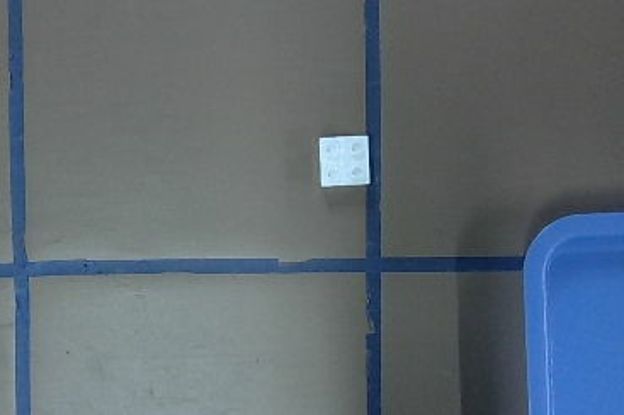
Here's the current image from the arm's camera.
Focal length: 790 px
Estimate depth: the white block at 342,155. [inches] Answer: 20.0
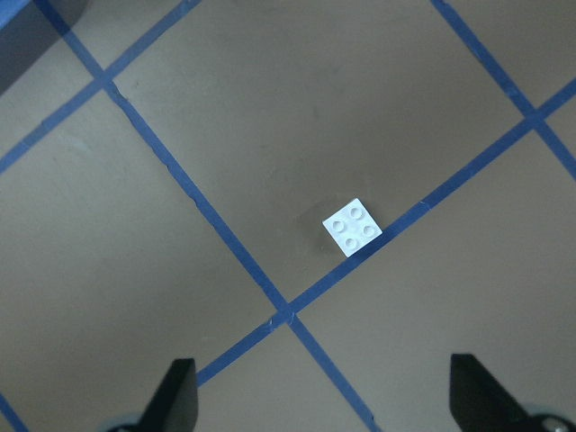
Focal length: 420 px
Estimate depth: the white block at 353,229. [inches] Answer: 12.4
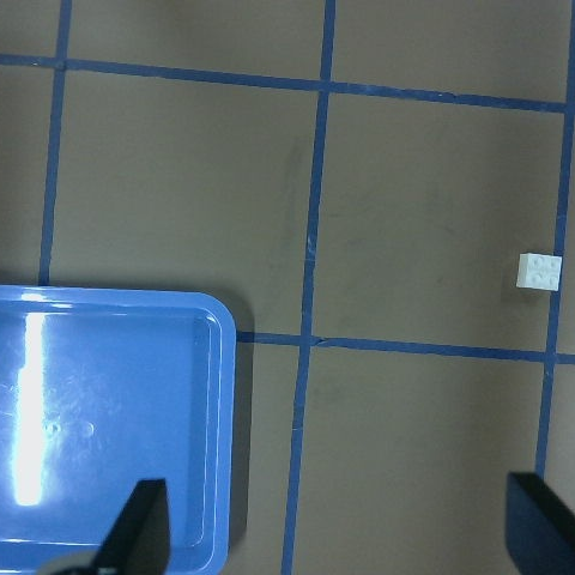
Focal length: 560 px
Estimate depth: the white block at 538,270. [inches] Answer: 20.6
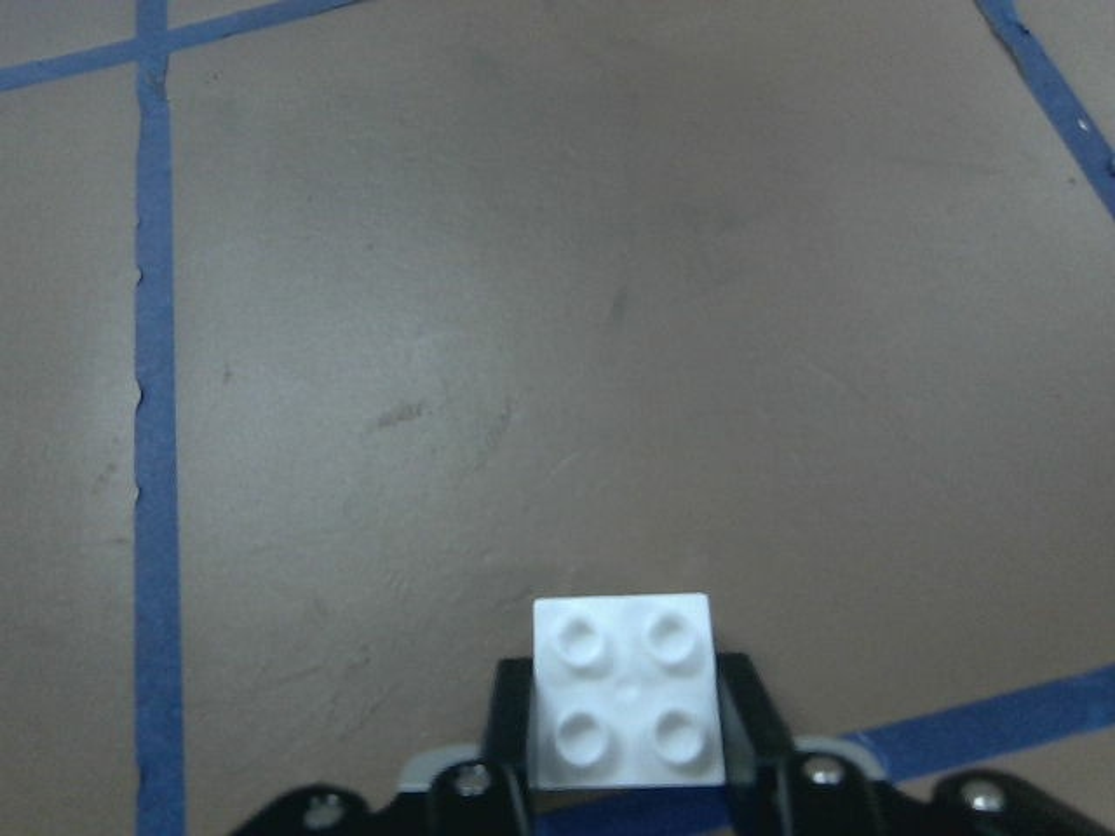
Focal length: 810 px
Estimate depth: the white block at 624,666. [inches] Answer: 5.8
